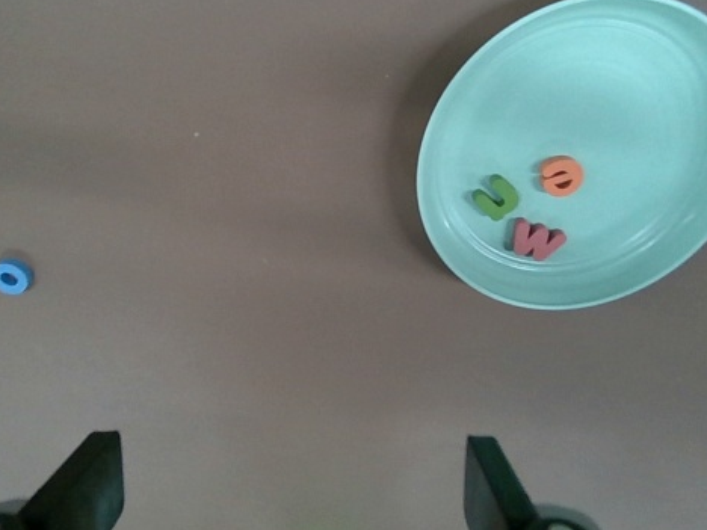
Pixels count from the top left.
(1) Fingertips to the blue plate @ x=627, y=83, what's the distance in cm?
Solution: About 29.3 cm straight-line.
